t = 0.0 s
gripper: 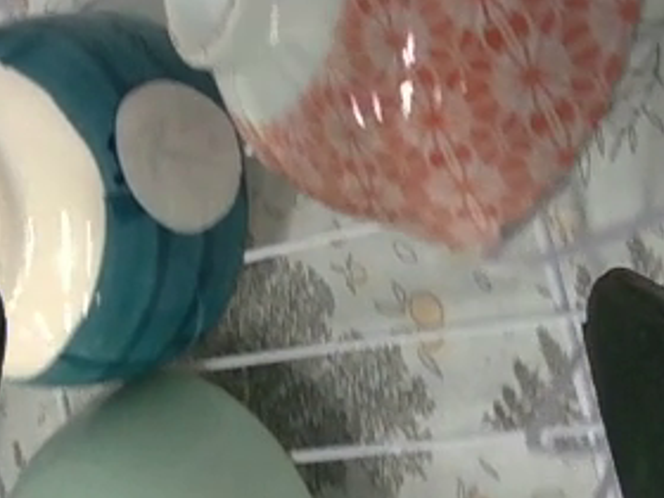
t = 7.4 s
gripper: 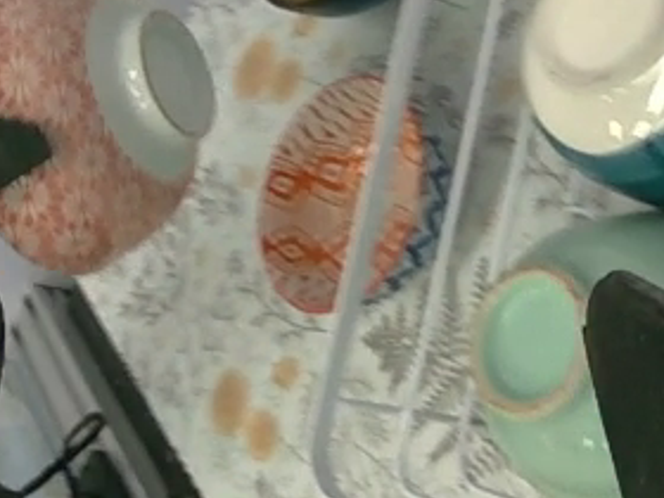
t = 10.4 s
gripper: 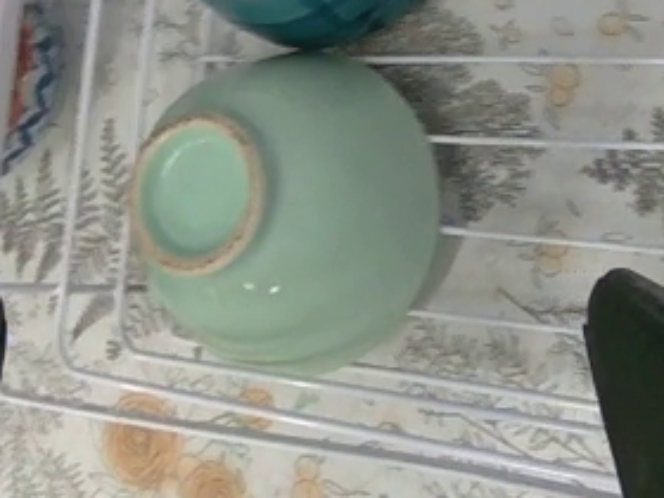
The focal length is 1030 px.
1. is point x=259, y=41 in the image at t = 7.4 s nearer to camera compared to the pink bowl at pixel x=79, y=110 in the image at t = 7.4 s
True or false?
False.
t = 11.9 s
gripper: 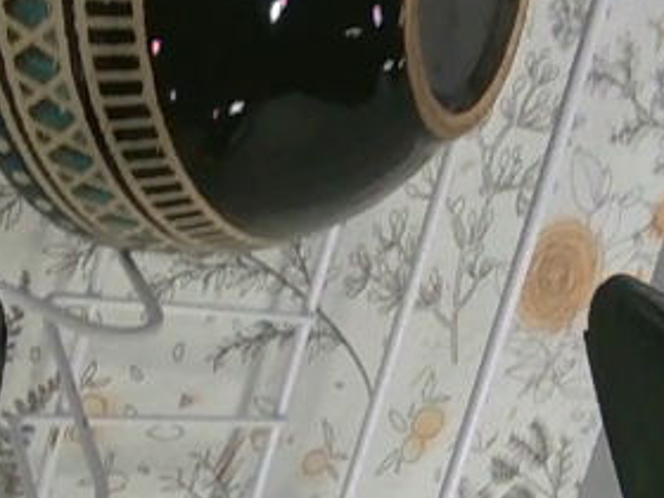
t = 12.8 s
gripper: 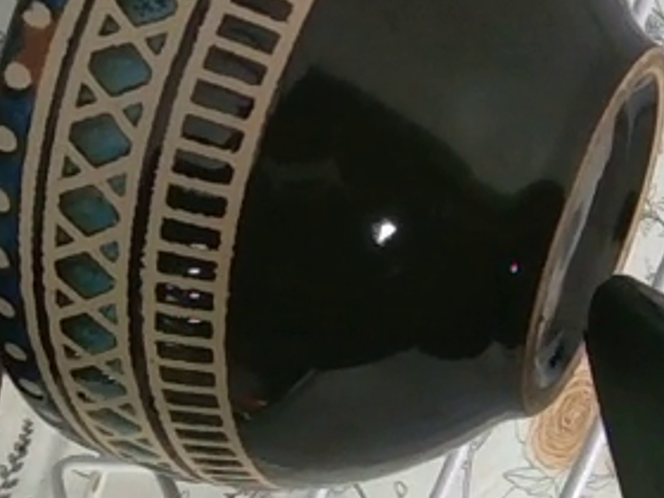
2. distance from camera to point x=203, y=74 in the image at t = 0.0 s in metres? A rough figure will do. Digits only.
0.29
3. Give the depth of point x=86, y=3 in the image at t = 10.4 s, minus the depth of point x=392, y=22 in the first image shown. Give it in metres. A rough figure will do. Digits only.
0.30
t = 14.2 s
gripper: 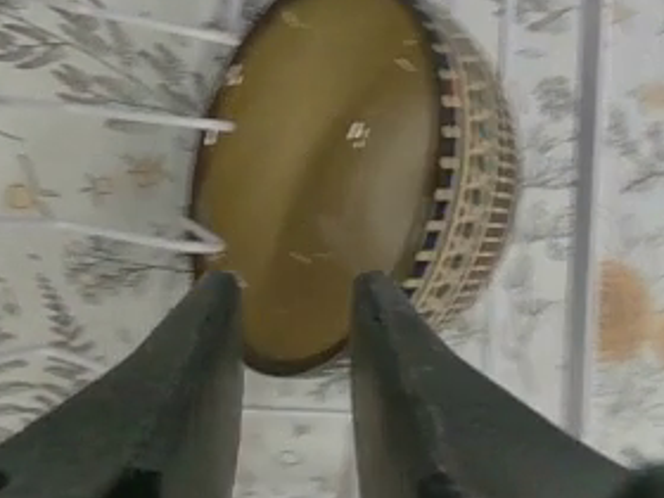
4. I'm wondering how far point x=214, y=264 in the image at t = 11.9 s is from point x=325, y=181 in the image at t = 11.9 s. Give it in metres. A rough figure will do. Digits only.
0.12
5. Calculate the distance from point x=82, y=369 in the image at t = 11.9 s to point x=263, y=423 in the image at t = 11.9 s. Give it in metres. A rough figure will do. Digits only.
0.06
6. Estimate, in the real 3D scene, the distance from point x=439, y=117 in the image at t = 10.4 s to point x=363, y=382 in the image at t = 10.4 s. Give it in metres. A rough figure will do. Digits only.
0.10
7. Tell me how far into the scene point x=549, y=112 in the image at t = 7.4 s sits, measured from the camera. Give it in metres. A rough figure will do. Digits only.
0.37
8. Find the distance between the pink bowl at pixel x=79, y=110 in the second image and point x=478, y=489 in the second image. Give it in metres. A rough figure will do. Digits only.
0.25
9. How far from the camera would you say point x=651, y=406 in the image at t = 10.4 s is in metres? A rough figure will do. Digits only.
0.13
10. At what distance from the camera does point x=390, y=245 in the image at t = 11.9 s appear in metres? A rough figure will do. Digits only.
0.31
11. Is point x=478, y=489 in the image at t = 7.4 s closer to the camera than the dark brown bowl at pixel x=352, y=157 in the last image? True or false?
False.
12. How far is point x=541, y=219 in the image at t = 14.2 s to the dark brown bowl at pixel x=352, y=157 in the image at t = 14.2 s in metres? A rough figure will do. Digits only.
0.14
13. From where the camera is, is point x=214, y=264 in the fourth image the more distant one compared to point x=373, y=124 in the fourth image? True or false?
True.
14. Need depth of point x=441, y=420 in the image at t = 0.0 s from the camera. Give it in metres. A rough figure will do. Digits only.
0.30
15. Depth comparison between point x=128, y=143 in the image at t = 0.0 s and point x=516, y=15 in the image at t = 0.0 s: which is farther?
point x=128, y=143 in the image at t = 0.0 s
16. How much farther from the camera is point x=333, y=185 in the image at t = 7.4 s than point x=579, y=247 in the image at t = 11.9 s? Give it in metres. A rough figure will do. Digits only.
0.18
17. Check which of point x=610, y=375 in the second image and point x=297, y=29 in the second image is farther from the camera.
point x=297, y=29 in the second image
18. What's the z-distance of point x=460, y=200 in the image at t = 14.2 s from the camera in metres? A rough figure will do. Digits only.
0.26
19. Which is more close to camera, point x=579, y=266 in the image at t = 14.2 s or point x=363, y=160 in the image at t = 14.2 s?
point x=363, y=160 in the image at t = 14.2 s
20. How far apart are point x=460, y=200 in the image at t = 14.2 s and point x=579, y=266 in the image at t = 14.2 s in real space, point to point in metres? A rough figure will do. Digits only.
0.16
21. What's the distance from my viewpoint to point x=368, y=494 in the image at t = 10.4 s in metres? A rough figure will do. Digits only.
0.39
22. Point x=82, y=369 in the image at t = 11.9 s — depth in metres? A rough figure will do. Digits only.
0.27
